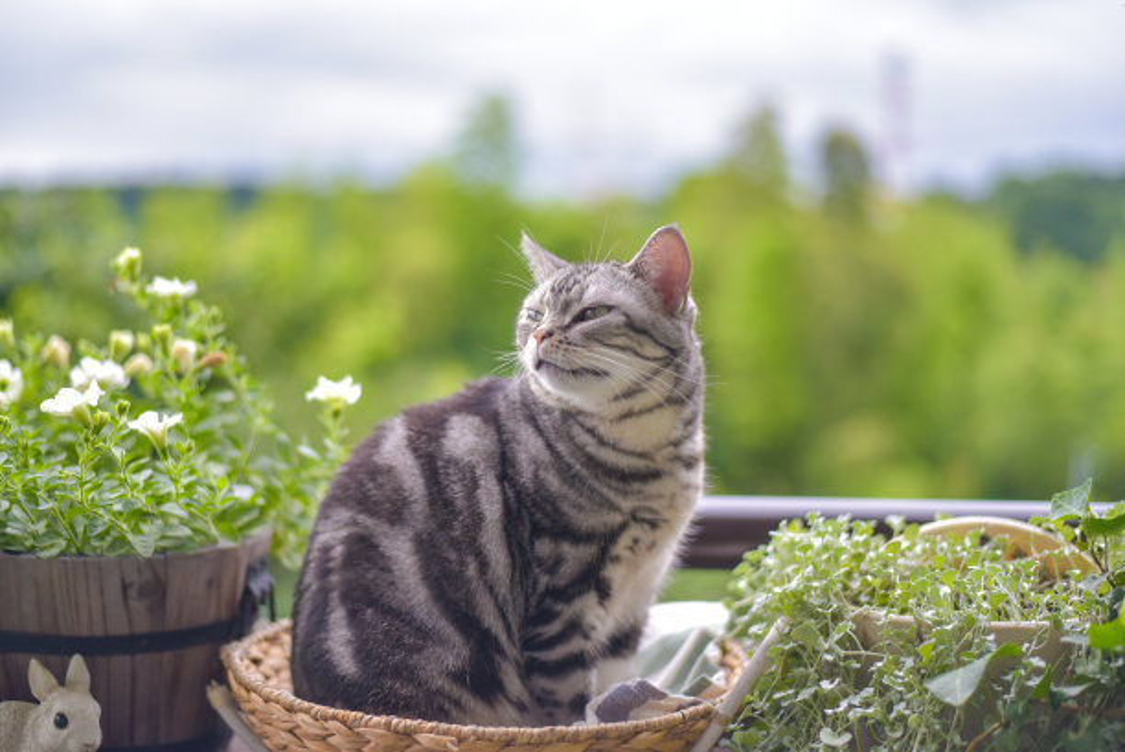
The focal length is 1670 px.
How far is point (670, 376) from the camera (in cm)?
122.1
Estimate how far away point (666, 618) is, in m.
1.32
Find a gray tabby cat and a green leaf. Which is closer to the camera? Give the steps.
Gray tabby cat: pixel (517, 513), depth ≈ 120.1 cm
Green leaf: pixel (967, 675), depth ≈ 95.9 cm
Depths: 95.9 < 120.1
Closer: green leaf
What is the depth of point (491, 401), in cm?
126.5
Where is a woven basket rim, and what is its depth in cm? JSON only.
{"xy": [436, 727], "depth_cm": 103.1}
